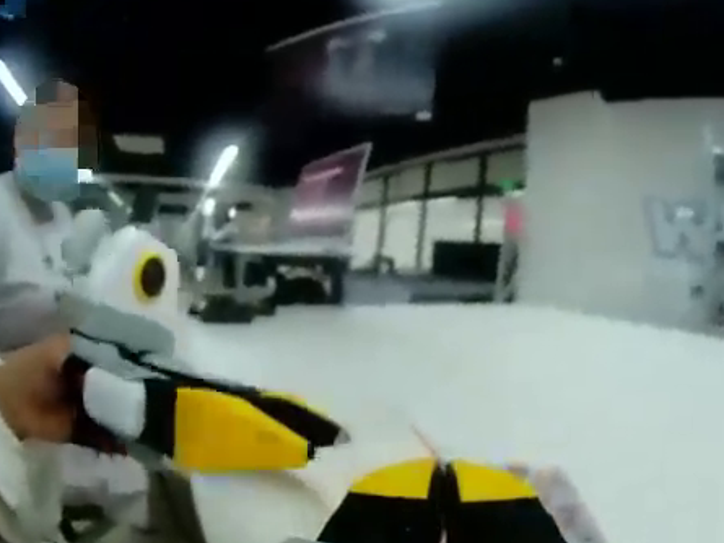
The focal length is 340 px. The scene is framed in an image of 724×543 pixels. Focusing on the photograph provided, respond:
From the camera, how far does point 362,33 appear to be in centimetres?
75.9

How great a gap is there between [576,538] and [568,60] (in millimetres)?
3420

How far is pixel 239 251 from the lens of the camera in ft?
2.16

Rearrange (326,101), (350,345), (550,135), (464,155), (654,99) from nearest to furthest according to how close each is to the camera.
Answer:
(350,345)
(326,101)
(654,99)
(550,135)
(464,155)

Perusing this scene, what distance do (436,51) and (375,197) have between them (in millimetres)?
4734

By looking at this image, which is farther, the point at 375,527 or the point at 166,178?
the point at 166,178

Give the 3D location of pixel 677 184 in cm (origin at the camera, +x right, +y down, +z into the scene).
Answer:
(221.4, -71.3, 166.1)

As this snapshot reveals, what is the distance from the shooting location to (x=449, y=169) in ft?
13.80

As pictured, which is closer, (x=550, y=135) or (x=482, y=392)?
(x=482, y=392)

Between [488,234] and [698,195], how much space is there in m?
2.30

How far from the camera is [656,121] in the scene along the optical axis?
180.1cm

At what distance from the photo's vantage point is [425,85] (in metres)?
0.68

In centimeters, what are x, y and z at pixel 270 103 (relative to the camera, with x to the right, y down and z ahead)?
(-28.6, -49.0, 90.8)

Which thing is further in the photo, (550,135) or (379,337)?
(550,135)

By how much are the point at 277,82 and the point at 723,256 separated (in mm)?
2650

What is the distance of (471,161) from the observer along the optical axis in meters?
3.92

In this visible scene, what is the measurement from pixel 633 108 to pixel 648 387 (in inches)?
114.82

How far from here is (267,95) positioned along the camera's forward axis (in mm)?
917

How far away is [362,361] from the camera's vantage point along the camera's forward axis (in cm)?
41.0

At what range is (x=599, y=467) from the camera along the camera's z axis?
0.16 metres

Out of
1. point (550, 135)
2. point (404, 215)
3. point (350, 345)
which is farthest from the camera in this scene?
point (404, 215)

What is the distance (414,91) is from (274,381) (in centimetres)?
65.1

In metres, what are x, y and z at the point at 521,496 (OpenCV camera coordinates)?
(0.040, 0.060, 0.070)
